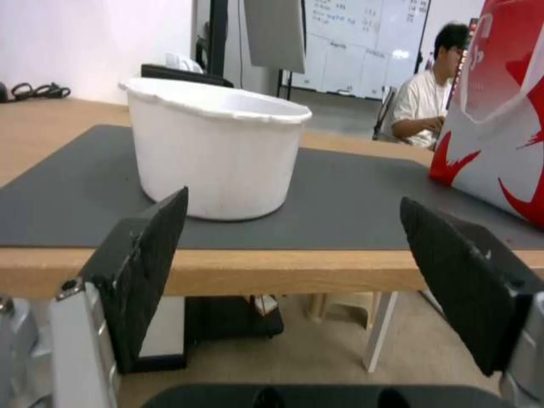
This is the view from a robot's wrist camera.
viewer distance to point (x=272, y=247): 29 centimeters
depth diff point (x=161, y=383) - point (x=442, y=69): -102 centimeters
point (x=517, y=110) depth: 43 centimeters
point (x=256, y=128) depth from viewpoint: 28 centimeters
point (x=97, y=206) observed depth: 30 centimeters
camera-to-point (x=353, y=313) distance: 151 centimeters
